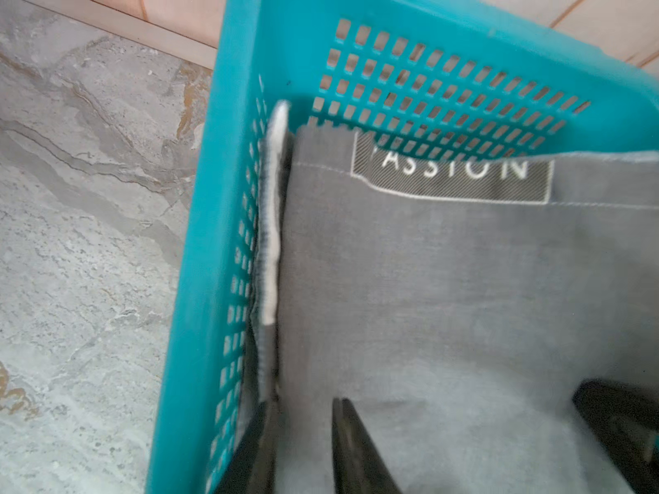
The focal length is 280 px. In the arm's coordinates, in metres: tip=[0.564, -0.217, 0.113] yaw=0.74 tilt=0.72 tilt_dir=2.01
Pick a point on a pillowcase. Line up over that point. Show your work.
Pillowcase: pixel (472, 278)
Where the gripper would land: (270, 361)
Error right in the image ≈ 0.086 m
Error up in the image ≈ 0.045 m
Image right, in the arm's axes = (cos(yaw), sin(yaw)) = (cos(0.74), sin(0.74)) = (0.738, 0.674)
Image up, in the arm's axes = (-sin(yaw), cos(yaw)) = (-0.674, 0.738)
Move = error right × image right + error up × image up = 0.086 × (0.738, 0.674) + 0.045 × (-0.674, 0.738) = (0.033, 0.091) m
New position = tip + move = (0.564, -0.217) + (0.033, 0.091) = (0.597, -0.126) m
Distance to move = √(0.033² + 0.091²) = 0.097 m
Lined up already (within 0.02 m)? 0.097 ≥ 0.02, so no
